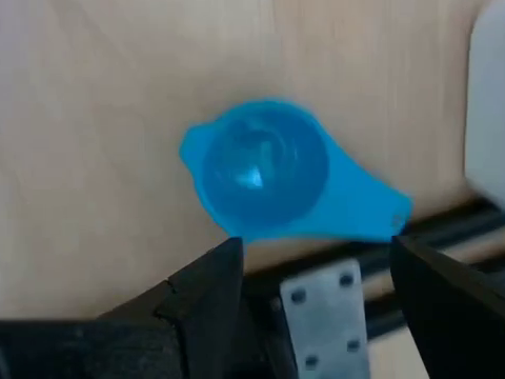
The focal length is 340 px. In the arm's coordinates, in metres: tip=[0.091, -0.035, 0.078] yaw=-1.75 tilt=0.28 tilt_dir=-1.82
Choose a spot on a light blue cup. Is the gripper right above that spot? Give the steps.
Light blue cup: at (259, 167)
Spot straight below the gripper: (259, 169)
Error right in the picture ~ 0.001 m
Error up in the picture ~ 0.001 m
Picture right, in the arm's axes = (cos(yaw), sin(yaw)) = (cos(-1.75), sin(-1.75)) = (-0.178, -0.984)
Picture up, in the arm's axes = (-sin(yaw), cos(yaw)) = (0.984, -0.178)
Move = error right * picture right + error up * picture up = 0.001 * (-0.178, -0.984) + 0.001 * (0.984, -0.178) = (0.001, -0.001) m
Target = tip + move = (0.091, -0.035) + (0.001, -0.001) = (0.092, -0.036) m
Distance to move = sqrt(0.001**2 + (-0.001)**2) = 0.001 m
Lined up (within 0.02 m)? 0.001 < 0.02, so yes
